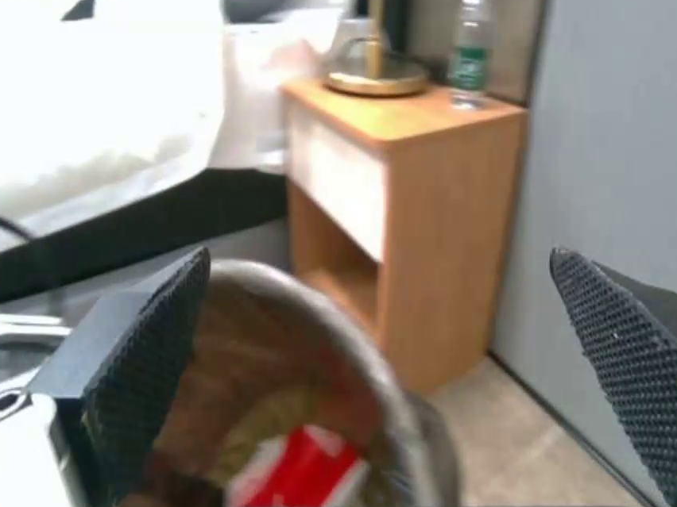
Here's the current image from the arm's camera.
Judging by eye, the point at x=466, y=424 is 76.1 cm from the camera.
The photo places the point at x=640, y=125 at a depth of 52.9 cm.
The estimated depth of the point at x=560, y=2 from the camera is 59.2 cm.
Between the point at x=504, y=438 and the point at x=345, y=254, the object deeper in the scene is the point at x=345, y=254.
distance from the point at x=560, y=2 to the point at x=504, y=438 is roughly 58.2 cm
